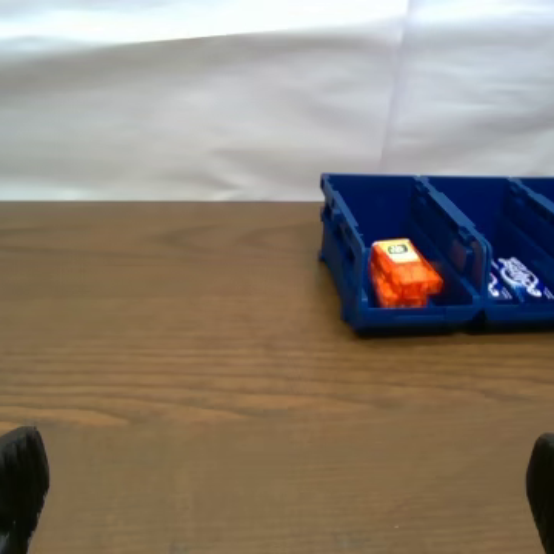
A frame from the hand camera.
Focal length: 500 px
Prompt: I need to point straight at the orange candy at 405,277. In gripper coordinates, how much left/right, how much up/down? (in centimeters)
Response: right 8.3 cm, then down 10.3 cm

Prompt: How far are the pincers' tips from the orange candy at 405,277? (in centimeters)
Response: 32.0 cm

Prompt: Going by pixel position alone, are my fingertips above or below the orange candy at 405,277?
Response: below

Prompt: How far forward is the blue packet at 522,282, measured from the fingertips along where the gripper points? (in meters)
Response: 0.307 m

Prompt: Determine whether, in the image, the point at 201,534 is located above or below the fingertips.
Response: below

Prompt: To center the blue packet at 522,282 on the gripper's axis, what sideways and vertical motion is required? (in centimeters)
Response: right 18.3 cm, then down 11.2 cm

